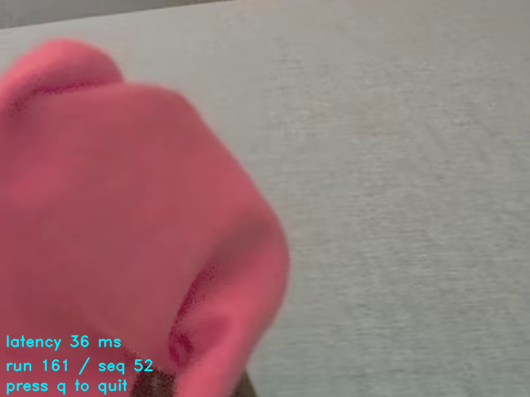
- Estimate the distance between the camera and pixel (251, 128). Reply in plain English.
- Pixel (251, 128) sits 27.2 centimeters from the camera.
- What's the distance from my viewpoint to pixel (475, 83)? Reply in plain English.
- The photo places pixel (475, 83) at a depth of 30.2 centimeters.
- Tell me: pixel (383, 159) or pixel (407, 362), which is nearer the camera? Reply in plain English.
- Checking pixel (383, 159) against pixel (407, 362), the one with less depth is pixel (407, 362).
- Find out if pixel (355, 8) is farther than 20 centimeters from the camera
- yes
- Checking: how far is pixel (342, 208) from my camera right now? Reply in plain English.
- The camera sees pixel (342, 208) at a depth of 23.4 centimeters.
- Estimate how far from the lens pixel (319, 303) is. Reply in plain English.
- The scene depth at pixel (319, 303) is 20.1 centimeters.
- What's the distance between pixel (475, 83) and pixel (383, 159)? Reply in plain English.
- Taking depth into account, pixel (475, 83) and pixel (383, 159) are 7.2 centimeters apart.
